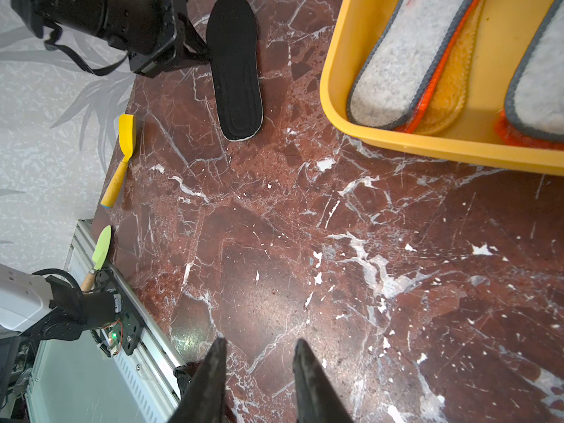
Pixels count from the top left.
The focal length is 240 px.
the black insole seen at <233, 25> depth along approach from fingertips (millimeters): 403
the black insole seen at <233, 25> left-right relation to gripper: left
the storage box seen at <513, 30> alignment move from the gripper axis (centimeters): right 21, up 13
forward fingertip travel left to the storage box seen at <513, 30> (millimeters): 175
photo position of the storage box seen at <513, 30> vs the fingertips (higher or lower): higher
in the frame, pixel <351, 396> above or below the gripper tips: below
